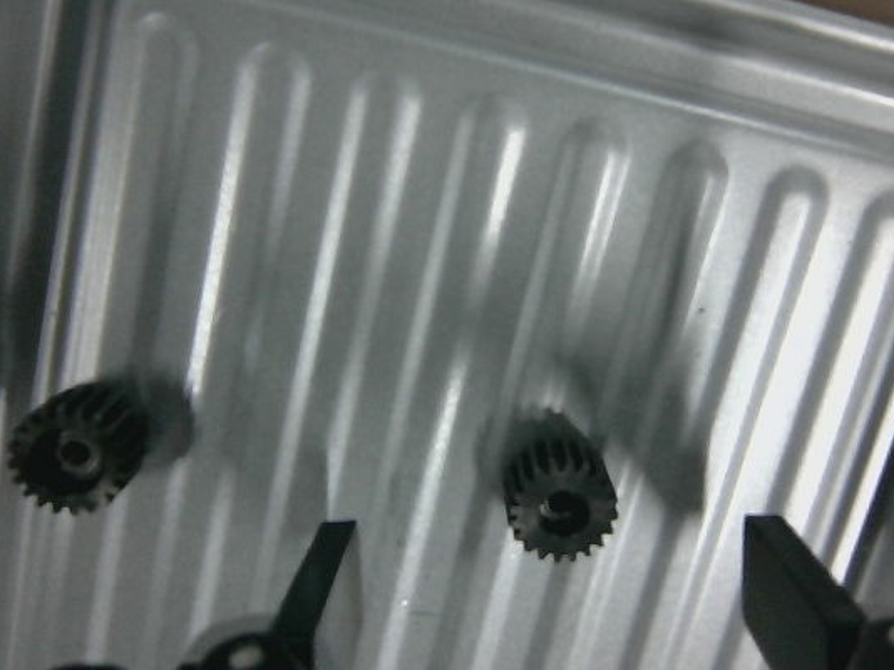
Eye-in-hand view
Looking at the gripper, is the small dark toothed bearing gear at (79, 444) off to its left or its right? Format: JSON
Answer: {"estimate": "left"}
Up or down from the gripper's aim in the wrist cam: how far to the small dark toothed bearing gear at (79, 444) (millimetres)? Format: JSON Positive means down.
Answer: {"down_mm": -27}
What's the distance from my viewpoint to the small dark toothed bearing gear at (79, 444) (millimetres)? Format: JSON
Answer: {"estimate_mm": 141}
